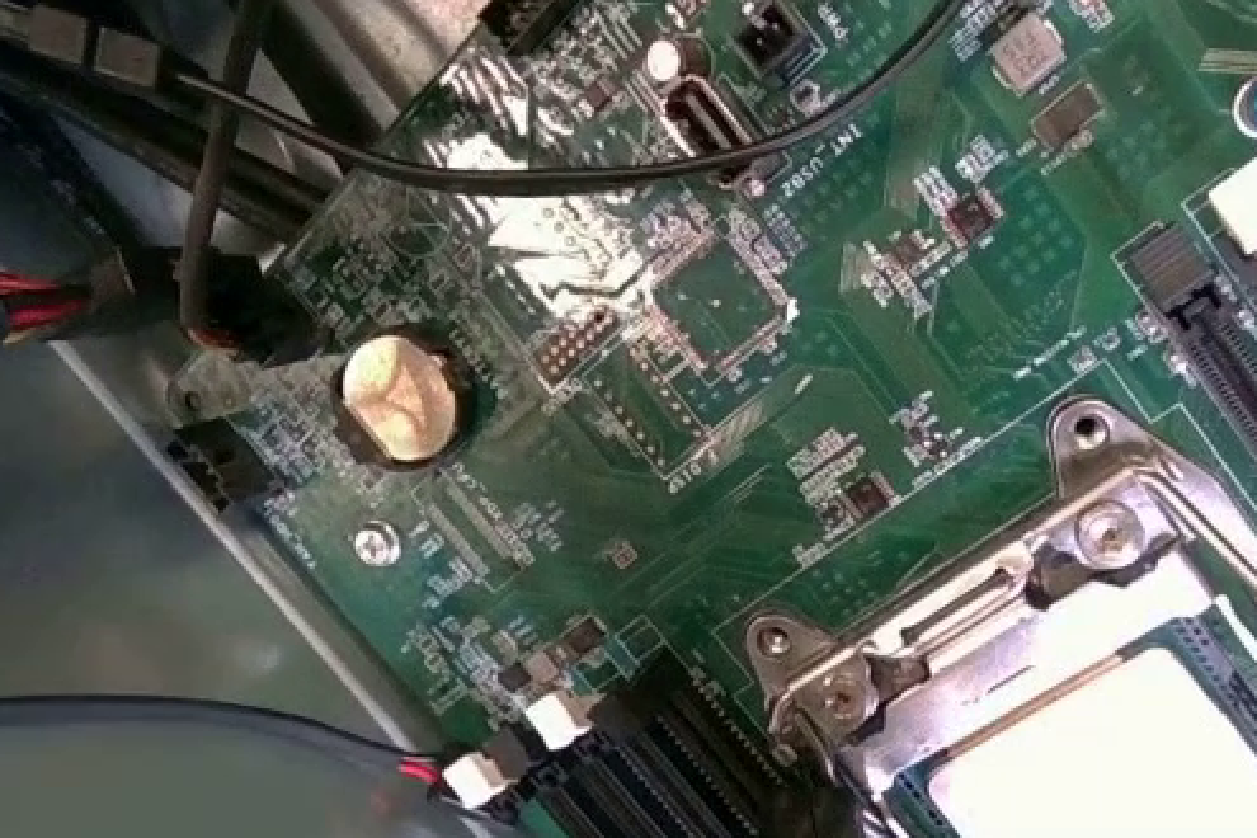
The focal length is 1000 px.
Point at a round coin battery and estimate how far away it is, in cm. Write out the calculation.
Position in the image: (402, 397)
Edges: (360, 343), (446, 447)
Apparent size = sqrt((446 - 360)^2 + (447 - 343)^2) = 135 px
True size: about 2.1 cm
Distance = focal length * true size / apparent size = 1000 * 2.1 / 135 = 15.6 cm
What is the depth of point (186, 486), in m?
0.169
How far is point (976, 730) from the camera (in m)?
0.148
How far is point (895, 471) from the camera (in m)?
0.146
